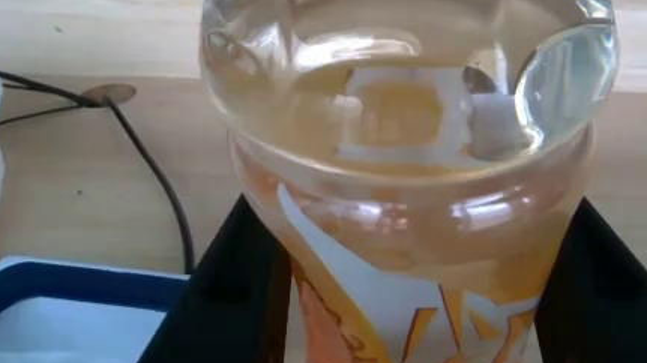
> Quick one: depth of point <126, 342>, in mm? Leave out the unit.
159
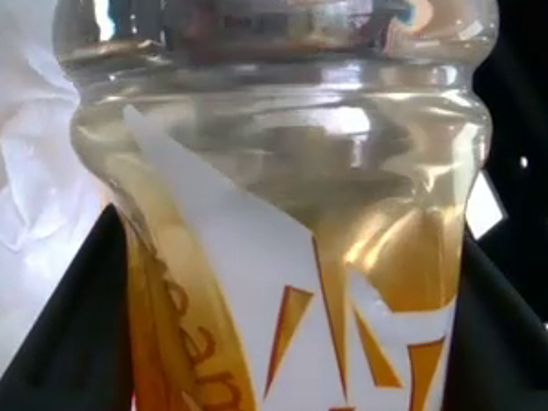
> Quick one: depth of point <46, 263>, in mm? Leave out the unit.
382
